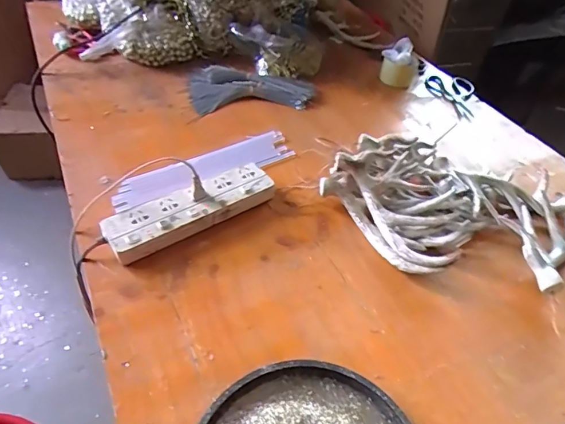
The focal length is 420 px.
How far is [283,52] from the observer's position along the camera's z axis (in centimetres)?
99.5

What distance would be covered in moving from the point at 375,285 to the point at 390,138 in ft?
0.879

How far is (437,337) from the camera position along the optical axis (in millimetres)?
530

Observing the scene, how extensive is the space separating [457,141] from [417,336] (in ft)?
1.683

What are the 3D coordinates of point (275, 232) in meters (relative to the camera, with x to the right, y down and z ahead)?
(-0.010, 0.031, 0.644)

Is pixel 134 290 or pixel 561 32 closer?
pixel 134 290

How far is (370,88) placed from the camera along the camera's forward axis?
991 mm

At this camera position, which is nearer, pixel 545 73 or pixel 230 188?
pixel 230 188

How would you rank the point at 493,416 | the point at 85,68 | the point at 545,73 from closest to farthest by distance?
the point at 493,416, the point at 85,68, the point at 545,73

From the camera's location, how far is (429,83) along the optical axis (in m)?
1.092

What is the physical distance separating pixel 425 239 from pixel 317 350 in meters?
0.241

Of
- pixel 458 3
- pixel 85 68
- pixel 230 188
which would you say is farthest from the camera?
pixel 458 3

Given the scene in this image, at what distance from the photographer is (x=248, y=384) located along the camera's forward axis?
18.13 inches

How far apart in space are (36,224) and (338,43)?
1.189 metres

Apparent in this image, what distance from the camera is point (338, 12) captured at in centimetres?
126.1

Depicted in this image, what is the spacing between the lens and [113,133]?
81.5 centimetres

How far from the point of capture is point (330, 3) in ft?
4.058

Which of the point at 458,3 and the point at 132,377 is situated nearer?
the point at 132,377

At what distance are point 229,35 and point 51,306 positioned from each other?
2.873 feet

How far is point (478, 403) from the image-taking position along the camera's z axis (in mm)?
481

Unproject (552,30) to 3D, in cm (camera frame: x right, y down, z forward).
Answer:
(117.6, -79.3, 180.7)

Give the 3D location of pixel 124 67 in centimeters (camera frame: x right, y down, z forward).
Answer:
(-34.0, -31.2, 93.1)

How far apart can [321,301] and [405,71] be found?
687 mm
